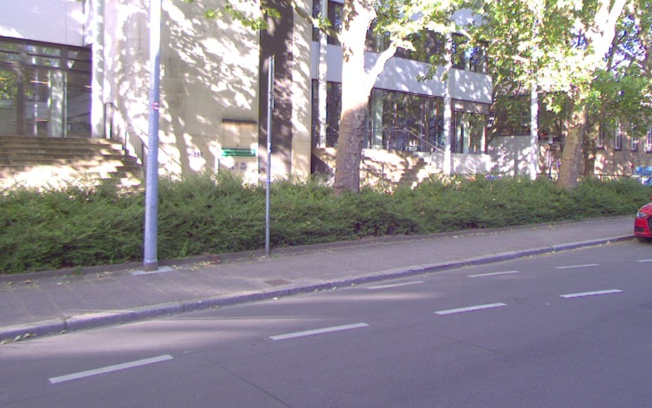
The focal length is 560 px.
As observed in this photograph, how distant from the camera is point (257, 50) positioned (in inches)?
720

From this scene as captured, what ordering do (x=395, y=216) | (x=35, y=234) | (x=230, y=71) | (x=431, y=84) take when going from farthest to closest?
1. (x=431, y=84)
2. (x=230, y=71)
3. (x=395, y=216)
4. (x=35, y=234)

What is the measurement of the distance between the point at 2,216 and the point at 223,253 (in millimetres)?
3111

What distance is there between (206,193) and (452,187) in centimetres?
652

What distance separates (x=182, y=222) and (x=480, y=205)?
7.71 meters

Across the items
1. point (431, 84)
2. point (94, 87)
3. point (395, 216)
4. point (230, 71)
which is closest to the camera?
point (395, 216)

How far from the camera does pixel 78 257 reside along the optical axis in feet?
25.7

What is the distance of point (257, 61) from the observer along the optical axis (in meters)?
18.3

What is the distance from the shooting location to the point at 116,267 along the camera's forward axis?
801cm

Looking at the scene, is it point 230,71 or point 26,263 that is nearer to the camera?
point 26,263

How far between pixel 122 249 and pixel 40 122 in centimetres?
1715

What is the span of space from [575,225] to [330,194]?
750 centimetres

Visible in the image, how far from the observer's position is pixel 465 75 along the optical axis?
3240cm

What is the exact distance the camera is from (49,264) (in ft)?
25.0

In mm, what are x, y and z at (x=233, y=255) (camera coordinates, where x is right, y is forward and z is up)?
(-1482, 9137, -784)

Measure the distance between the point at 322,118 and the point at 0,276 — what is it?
15225mm

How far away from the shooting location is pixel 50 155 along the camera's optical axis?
14.6m

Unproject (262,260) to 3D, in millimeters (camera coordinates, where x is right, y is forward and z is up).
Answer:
(-991, 8945, -845)

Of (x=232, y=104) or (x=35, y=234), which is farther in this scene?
(x=232, y=104)

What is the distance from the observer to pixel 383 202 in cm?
1138

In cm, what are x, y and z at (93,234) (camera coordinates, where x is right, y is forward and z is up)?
(-333, 816, -40)

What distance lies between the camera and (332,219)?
10.6 metres
